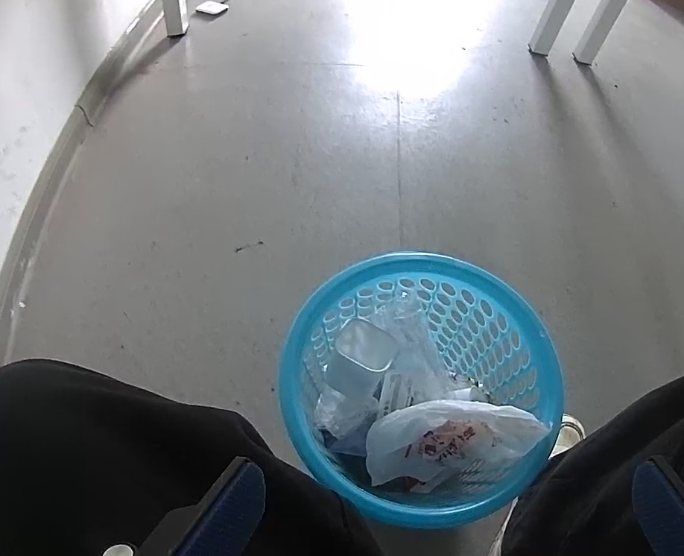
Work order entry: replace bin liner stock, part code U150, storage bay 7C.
From the camera, how far is the floor at (x=425, y=165)? Roughly is fine.
Answer:
Roughly 841 mm from the viewpoint.
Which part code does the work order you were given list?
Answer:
The work order lists part code U150.
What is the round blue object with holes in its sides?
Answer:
It is a plastic wastebasket with rubbish in it.
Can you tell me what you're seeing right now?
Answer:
I see a blue plastic basket holding bags and other rubbish on a grey floor, between the dark-clothed legs of a person, with white furniture legs further back.
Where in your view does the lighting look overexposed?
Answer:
The floor at the top centre.
